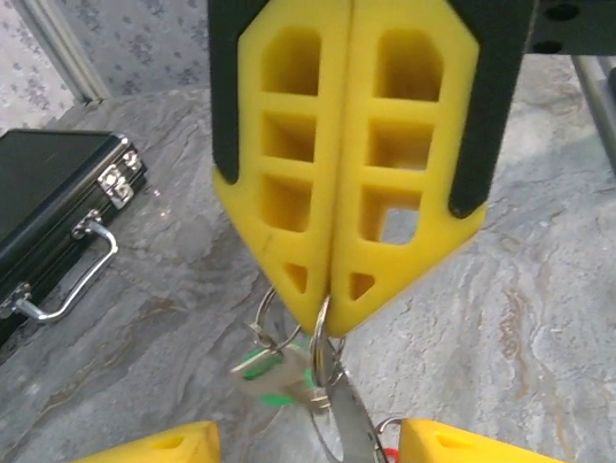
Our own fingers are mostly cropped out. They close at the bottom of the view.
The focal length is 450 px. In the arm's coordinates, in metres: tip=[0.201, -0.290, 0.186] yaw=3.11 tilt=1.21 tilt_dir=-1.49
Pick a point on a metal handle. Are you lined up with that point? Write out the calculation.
Metal handle: pixel (17, 303)
Spot straight below the gripper: below the image
Offset right in the image ≈ -0.289 m
Offset up in the image ≈ 0.201 m
Image right, in the arm's axes = (cos(yaw), sin(yaw)) = (cos(3.11), sin(3.11)) = (-1.000, 0.032)
Image up, in the arm's axes = (-sin(yaw), cos(yaw)) = (-0.032, -1.000)
Move = offset right × image right + offset up × image up = -0.289 × (-1.000, 0.032) + 0.201 × (-0.032, -1.000) = (0.283, -0.210) m
Goal = tip + move = (0.201, -0.290) + (0.283, -0.210) = (0.484, -0.500) m
Distance to move = √(0.283² + (-0.210)²) = 0.352 m
Lined up (within 0.02 m)? 0.352 ≥ 0.02, so no
